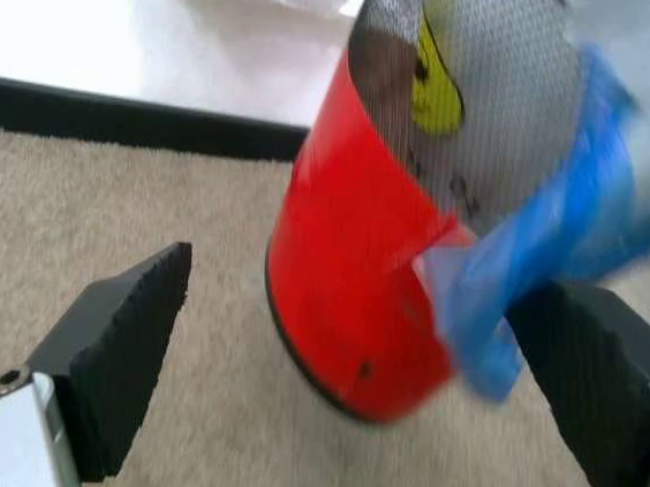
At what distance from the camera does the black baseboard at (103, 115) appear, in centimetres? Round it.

around 46 centimetres

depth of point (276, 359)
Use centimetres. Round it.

around 39 centimetres

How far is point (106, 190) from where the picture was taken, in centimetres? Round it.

around 43 centimetres

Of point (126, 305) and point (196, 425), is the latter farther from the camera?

yes

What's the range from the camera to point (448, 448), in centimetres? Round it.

around 41 centimetres

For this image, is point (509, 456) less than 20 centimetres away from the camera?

no

